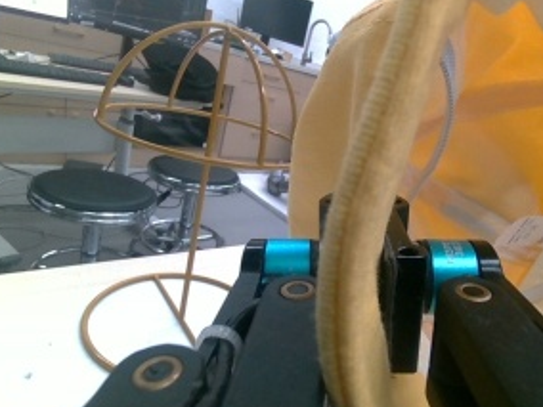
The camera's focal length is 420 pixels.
Query: Give the depth of the small sewn label @ (526, 230) relative to the camera. I need it in m. No need to be exact. Answer in JSON.
Result: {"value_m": 0.17}
Query: In this image, which is closer: the spot at (226, 274) or the dome cage @ (201, 83)? Answer in JSON.
Result: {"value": "spot at (226, 274)"}
Query: Where along the depth axis is the spot at (39, 383), counting from the camera? I need it in m. No need to be exact. Answer in JSON.
Result: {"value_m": 0.30}
Query: Estimate how far from the lens the spot at (444, 249) is. I need it in m. No need to be exact. Answer in JSON.
Result: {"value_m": 0.08}
Query: How big is the depth gap between the spot at (297, 23) and the spot at (217, 276)? I need it in m. No need to be exact. Answer in JSON.
Result: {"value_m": 2.93}
Query: Can you estimate how far the small sewn label @ (526, 230) is from the dome cage @ (201, 83)? I need it in m. No need to be exact. Answer in JSON.
Result: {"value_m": 1.64}
Query: How far from the camera would you say the spot at (41, 69) is? I need it in m. No need to be exact. Answer in JSON.
Result: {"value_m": 1.36}
Query: What's the depth to the spot at (178, 287)? I need it in m. No need to be exact. Answer in JSON.
Result: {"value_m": 0.44}
